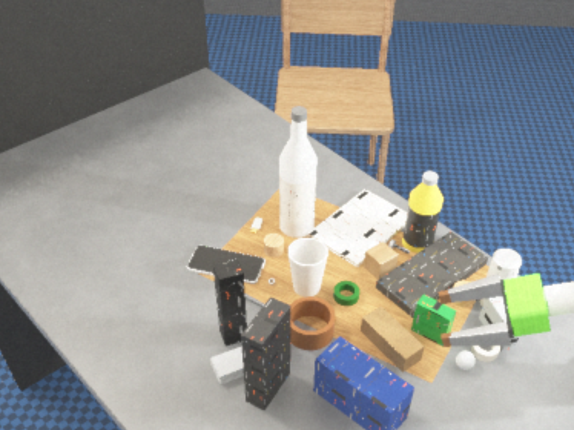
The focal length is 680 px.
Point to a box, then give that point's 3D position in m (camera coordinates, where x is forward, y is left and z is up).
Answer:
(432, 272), at (1.390, -0.299, -0.118)

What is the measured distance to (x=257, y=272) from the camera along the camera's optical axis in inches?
55.46

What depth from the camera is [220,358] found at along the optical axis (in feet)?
4.028

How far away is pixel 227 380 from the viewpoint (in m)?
1.215

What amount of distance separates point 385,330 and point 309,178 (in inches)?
13.84

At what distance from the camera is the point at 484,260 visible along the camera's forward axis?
141.7cm

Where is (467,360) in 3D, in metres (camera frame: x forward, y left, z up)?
(1.216, -0.329, -0.264)

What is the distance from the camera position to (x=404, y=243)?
1.474 m

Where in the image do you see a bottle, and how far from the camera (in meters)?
(296, 180), 1.391 meters

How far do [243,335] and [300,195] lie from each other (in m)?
0.437

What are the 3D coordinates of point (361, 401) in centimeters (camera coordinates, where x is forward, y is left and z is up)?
(110.6, -12.3, -30.8)

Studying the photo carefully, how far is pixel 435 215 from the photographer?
55.01 inches

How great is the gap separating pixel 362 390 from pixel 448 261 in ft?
1.410

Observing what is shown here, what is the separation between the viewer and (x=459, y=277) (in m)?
1.380

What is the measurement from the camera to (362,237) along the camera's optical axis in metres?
1.485
